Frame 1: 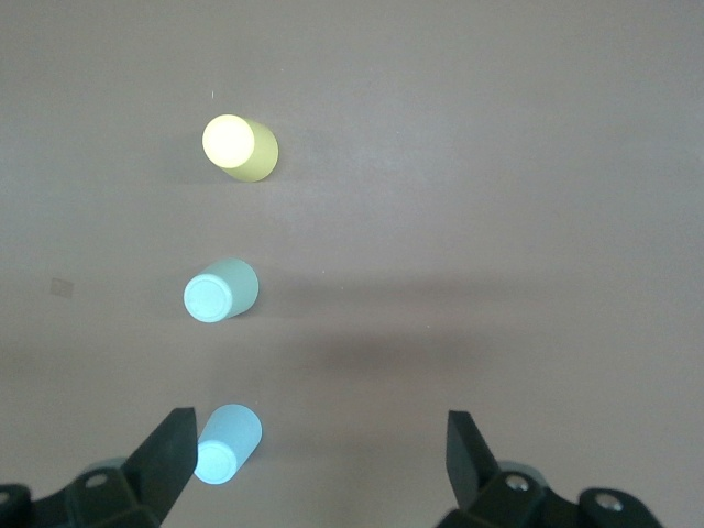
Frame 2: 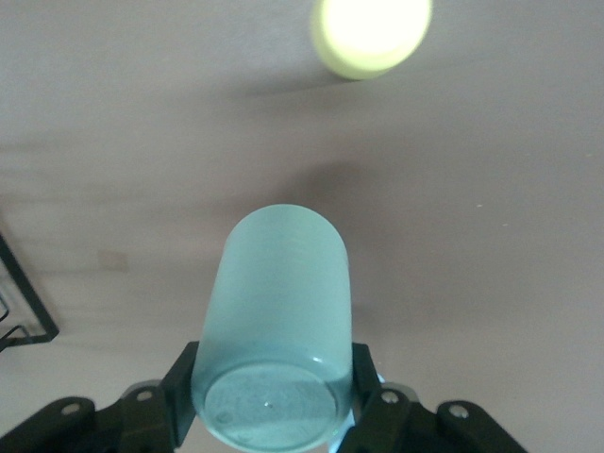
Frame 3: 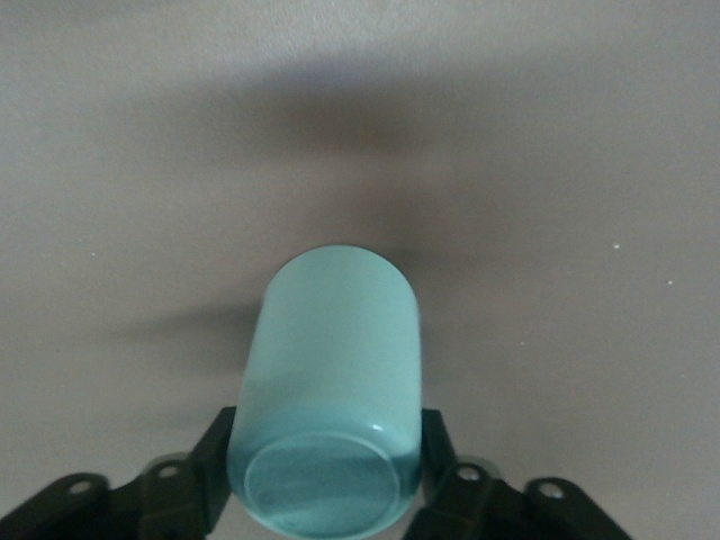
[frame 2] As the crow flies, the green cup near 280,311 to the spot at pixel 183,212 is 23.6 cm.
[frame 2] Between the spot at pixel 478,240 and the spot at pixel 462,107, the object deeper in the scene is the spot at pixel 478,240.
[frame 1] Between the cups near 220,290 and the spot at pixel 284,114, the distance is 23.3 cm.
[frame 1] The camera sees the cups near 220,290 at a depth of 47.5 cm.
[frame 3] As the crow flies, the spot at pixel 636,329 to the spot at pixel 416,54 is 15.3 cm.
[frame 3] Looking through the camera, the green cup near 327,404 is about 11.9 cm away.
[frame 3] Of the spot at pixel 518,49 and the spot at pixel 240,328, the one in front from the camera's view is the spot at pixel 518,49.
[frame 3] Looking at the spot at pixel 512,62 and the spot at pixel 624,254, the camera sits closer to the spot at pixel 512,62.
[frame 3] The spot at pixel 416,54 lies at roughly 14.8 cm from the camera.
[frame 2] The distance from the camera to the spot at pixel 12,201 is 34.0 cm.
